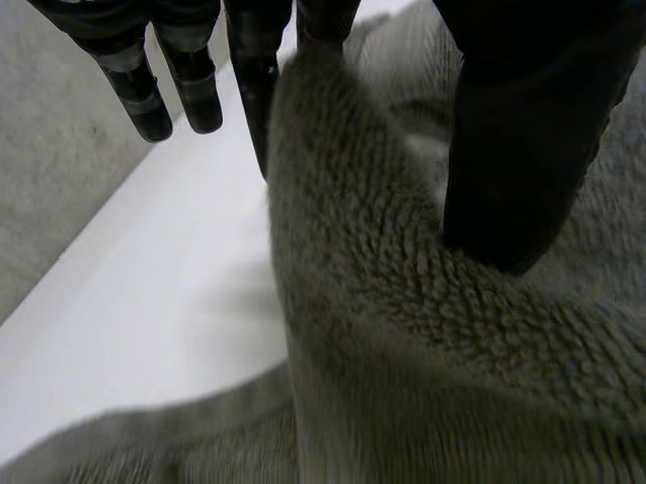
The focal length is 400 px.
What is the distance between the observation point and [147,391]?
28.7 centimetres

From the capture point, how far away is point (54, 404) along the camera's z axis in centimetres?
33.0

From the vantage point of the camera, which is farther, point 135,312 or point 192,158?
point 192,158

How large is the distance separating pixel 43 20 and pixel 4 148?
0.191m

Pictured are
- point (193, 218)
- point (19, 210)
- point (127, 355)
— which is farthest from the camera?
point (19, 210)

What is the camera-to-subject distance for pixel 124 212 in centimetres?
53.2

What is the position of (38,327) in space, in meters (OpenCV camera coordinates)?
(-0.315, 0.095, 0.437)

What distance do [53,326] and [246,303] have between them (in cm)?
26.7

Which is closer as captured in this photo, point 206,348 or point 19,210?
point 206,348

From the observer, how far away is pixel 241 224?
14.53 inches

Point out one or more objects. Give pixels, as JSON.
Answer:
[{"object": "towel", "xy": [404, 334]}]

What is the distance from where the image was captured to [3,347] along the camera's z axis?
0.447 metres

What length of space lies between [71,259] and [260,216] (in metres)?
0.317

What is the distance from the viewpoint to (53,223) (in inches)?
21.30

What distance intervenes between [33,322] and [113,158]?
10.69 inches

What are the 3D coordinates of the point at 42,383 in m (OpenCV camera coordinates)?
(-0.258, 0.130, 0.361)

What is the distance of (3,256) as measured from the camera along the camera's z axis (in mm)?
497

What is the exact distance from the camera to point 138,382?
298 mm
